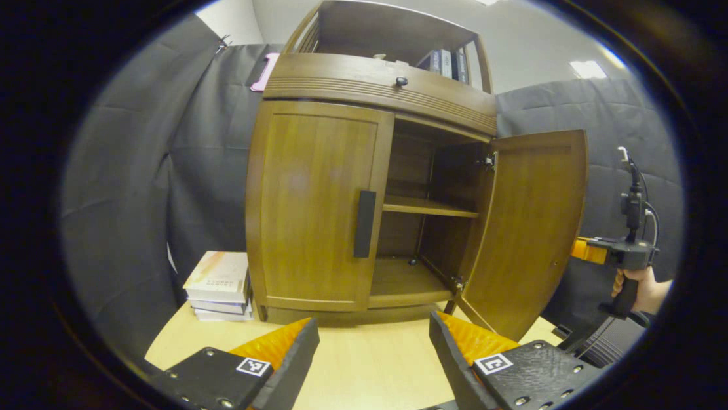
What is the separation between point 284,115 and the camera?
38.3cm

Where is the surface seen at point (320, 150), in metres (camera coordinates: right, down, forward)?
(-0.091, -0.128, 0.413)

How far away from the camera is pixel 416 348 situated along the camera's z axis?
0.45 meters

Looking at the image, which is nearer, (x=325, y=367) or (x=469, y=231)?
(x=325, y=367)

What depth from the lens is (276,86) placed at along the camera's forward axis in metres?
0.37

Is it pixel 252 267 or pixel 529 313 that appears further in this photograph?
pixel 252 267

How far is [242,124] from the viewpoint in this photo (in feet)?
2.52

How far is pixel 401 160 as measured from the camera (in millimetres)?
801

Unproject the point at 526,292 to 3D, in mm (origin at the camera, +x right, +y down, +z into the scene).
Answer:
(355, 214, 314)

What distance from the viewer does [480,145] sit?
20.42 inches

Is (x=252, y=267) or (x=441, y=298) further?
(x=441, y=298)

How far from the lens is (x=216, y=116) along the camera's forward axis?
2.330ft

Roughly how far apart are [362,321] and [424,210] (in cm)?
43.7

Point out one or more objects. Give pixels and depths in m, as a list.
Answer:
- shoe cabinet (371, 88): 0.403 m

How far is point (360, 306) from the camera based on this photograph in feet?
1.67

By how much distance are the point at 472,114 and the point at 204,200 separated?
1.05 metres

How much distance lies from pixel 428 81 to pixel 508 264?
0.54 m

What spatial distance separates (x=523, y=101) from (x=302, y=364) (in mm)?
1632
